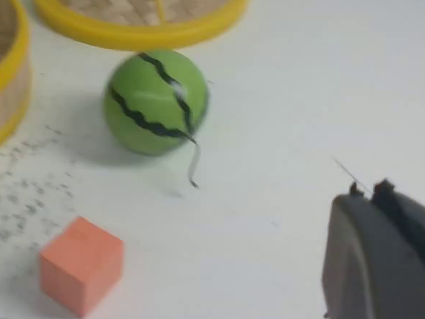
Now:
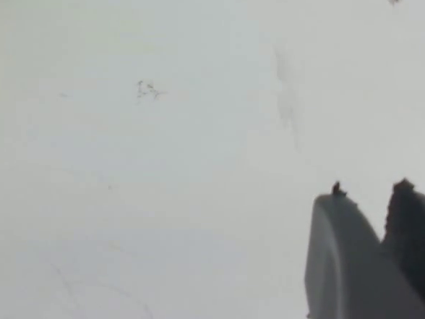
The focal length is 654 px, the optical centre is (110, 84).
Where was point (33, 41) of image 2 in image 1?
[205, 277]
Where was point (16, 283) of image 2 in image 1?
out of view
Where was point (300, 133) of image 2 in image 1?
out of view
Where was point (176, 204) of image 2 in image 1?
out of view
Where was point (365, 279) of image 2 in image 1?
on the gripper
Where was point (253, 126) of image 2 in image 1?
out of view
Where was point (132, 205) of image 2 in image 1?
out of view
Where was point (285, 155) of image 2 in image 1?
out of view
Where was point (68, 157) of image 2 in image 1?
out of view
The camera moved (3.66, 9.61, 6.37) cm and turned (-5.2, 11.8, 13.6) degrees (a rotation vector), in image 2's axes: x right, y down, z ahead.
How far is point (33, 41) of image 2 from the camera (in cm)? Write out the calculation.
Match in image 1: (205, 277)
Lens distortion: small
Without the rotation = (205, 277) rotated by (5.2, -11.8, -13.6) degrees = (104, 201)
Parallax in y = 201 − 41 = 160 px
Pixels from centre = 201 − 84 = 117 px
Depth = (focal length × move down − pixels from centre × move ahead) ÷ parallax = (654 × 9.61 − 117 × 6.37) ÷ 160 = (6284.94 − 745.29) ÷ 160 = 5539.65 ÷ 160 = 34.6 cm
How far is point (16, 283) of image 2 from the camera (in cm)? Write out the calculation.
Match in image 1: out of view, so can't triangulate
Depth ≈ 24.5 cm
